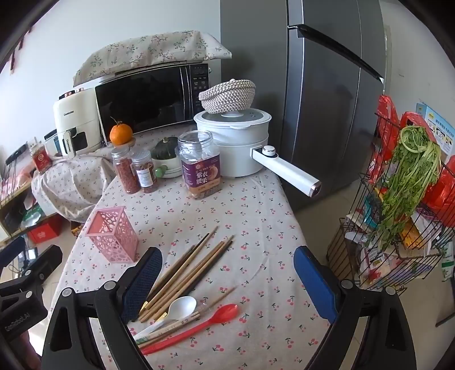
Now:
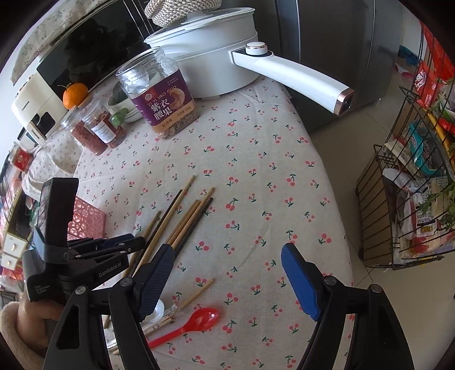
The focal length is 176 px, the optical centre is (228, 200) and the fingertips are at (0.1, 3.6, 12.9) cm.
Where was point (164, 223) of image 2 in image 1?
[195, 252]
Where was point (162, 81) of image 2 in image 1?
[209, 159]
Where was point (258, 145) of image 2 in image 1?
[261, 214]
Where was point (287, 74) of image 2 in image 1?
[284, 172]
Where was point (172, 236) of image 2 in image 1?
[203, 261]
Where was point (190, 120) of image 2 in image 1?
[215, 190]
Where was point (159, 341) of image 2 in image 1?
[186, 334]
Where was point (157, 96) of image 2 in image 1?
[202, 168]
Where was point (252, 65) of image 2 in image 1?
[264, 162]
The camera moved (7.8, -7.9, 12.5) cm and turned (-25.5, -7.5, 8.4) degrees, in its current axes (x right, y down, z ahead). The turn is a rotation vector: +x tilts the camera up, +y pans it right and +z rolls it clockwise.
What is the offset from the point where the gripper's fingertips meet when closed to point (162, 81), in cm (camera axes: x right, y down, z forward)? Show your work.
Same point in image 1: (209, 159)
Lens distortion: too large to triangulate
Depth by eye ≈ 21.1 cm
Right of the camera ≈ -10.2 cm
Down from the camera ≈ -18.4 cm
Offset = (right, down, depth) − fingertips = (-10.2, -18.4, 21.1) − (0.1, 3.6, 12.9) = (-10.3, -22.0, 8.2) cm
Between the fingers? no
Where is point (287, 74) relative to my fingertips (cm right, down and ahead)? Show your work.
Same point in image 1: (284, 172)
Lens distortion: too large to triangulate
Depth by eye ≈ 17.8 cm
Right of the camera ≈ 7.7 cm
Down from the camera ≈ -16.4 cm
Offset = (right, down, depth) − fingertips = (7.7, -16.4, 17.8) − (0.1, 3.6, 12.9) = (7.6, -20.0, 4.9) cm
Between the fingers? no
